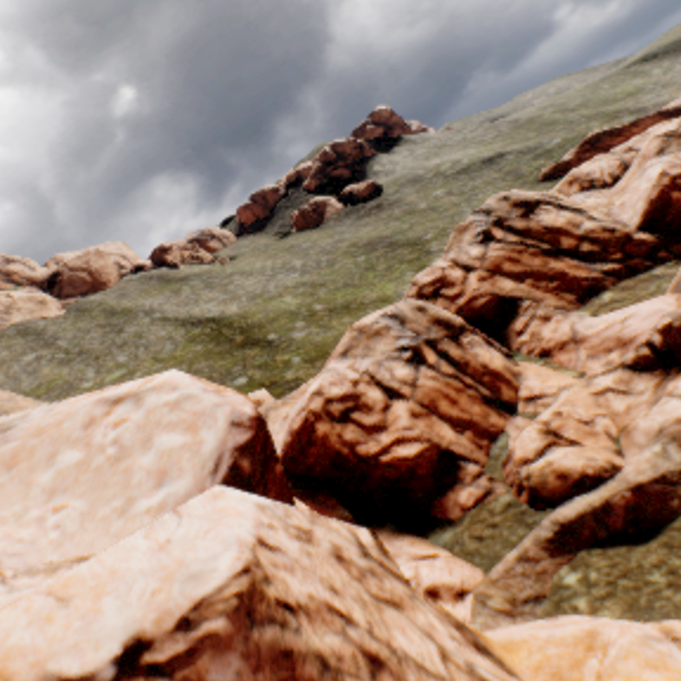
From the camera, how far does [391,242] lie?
260 ft

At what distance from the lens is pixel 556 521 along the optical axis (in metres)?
32.3

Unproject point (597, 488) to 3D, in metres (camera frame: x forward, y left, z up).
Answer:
(33.48, -10.12, -5.53)

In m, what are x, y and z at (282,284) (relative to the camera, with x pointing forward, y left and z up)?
(78.51, 6.19, 6.11)

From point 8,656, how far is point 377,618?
5.28m

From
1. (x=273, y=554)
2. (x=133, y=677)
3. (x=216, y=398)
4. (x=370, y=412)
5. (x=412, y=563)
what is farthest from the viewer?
(x=370, y=412)

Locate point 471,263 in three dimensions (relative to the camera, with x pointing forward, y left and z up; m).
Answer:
(52.86, -8.80, 5.59)

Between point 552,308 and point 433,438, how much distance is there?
14625mm

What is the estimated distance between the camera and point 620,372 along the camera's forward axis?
39619 millimetres

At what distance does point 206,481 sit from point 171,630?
6.50 metres

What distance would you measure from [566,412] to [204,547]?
28424 millimetres

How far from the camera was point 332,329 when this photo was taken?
62.4m

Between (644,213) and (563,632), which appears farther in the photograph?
(644,213)

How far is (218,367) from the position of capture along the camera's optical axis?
63053 mm

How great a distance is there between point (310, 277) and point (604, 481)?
4847cm

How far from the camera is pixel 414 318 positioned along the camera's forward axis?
4553 centimetres

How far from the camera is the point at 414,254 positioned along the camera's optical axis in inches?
2867

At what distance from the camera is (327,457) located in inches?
1474

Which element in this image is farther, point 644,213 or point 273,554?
point 644,213

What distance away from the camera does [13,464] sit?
18691 mm

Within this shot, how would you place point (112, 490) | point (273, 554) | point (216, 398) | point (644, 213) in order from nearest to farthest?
point (273, 554)
point (112, 490)
point (216, 398)
point (644, 213)

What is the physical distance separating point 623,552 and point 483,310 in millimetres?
21851

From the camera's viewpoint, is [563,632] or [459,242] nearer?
[563,632]
